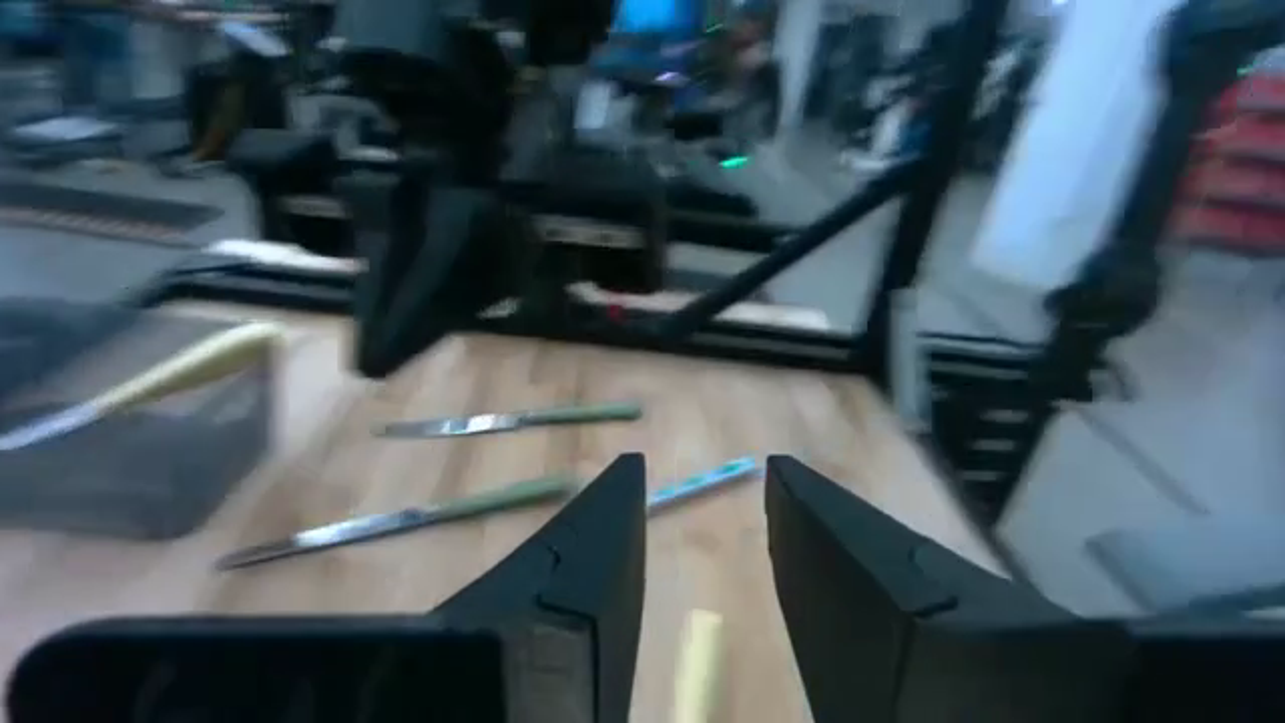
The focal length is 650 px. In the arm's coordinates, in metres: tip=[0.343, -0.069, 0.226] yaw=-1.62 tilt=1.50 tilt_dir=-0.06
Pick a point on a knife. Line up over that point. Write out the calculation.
Knife: at (390, 523)
Going straight down, the gripper lands: below the picture
Error right in the picture ≈ -0.140 m
Error up in the picture ≈ 0.243 m
Picture right, in the arm's axes = (cos(yaw), sin(yaw)) = (cos(-1.62), sin(-1.62)) = (-0.049, -0.999)
Picture up, in the arm's axes = (-sin(yaw), cos(yaw)) = (0.999, -0.049)
Move = error right × picture right + error up × picture up = -0.140 × (-0.049, -0.999) + 0.243 × (0.999, -0.049) = (0.250, 0.128) m
New position = tip + move = (0.343, -0.069) + (0.250, 0.128) = (0.593, 0.059) m
Distance to move = √(0.250² + 0.128²) = 0.281 m
Already lined up (within 0.02 m)? 0.281 ≥ 0.02, so no
